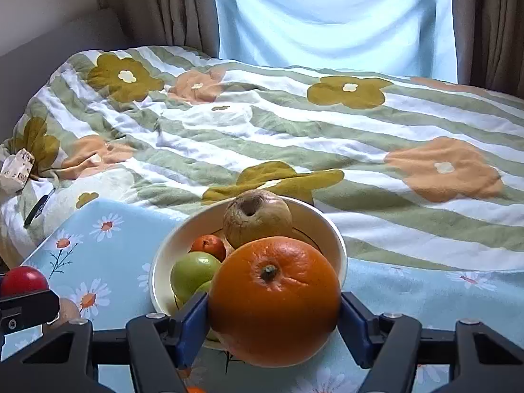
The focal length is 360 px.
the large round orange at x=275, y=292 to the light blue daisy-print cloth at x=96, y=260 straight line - 379 mm
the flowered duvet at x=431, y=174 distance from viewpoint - 731 mm
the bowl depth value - 384 mm
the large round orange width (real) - 47 mm
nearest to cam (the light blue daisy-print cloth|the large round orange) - The large round orange
